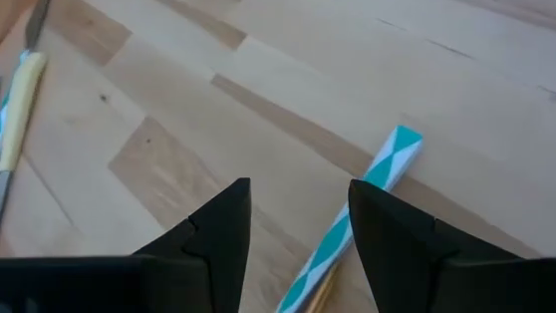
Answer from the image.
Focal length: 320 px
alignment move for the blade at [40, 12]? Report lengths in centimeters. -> left by 24.4 cm; up by 6.3 cm
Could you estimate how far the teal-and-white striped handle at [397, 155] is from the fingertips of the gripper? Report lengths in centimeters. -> 6.2 cm
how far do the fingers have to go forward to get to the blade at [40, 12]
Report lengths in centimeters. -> 24.8 cm
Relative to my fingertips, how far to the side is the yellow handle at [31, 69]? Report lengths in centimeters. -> left by 21.9 cm
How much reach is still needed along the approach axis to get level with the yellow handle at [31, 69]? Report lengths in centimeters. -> 18.3 cm
